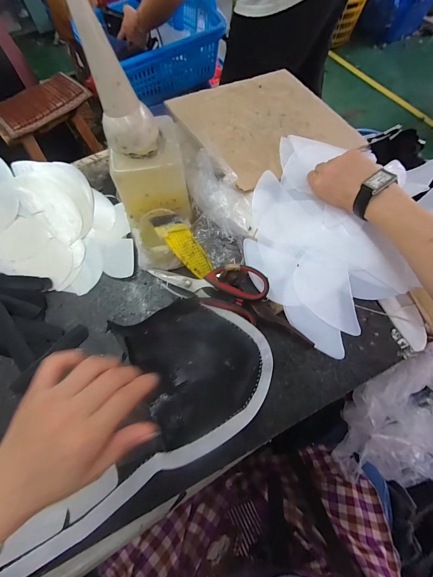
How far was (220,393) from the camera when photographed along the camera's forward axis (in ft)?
1.099

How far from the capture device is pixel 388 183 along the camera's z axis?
1.067 ft

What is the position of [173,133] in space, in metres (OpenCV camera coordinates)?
(-0.065, -0.232, 0.397)

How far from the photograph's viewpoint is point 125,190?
38.5 centimetres

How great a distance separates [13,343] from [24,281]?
0.098 metres

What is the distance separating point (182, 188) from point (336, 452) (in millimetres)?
525

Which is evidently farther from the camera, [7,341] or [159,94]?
[159,94]

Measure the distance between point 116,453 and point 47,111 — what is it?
134.1 centimetres

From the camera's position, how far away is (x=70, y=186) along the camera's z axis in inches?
18.64

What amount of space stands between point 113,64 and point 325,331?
41.9 centimetres

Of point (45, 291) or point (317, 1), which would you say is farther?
point (317, 1)

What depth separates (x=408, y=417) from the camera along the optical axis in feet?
1.402

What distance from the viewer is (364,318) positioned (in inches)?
15.38

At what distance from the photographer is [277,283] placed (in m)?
0.386

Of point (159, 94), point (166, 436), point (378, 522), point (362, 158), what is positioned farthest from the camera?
point (159, 94)

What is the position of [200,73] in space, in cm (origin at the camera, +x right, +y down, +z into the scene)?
(-7.1, -94.9, 116.8)

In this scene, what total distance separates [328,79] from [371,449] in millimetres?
2601

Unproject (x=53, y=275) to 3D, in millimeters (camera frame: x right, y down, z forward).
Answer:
(-259, -21, 423)

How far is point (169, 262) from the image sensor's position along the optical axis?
0.414 m

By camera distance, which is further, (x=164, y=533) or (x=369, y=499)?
(x=369, y=499)

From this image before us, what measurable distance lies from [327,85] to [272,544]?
2.746 m

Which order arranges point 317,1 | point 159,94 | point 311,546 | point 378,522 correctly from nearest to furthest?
1. point 311,546
2. point 378,522
3. point 317,1
4. point 159,94

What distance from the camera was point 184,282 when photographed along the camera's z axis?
0.403m
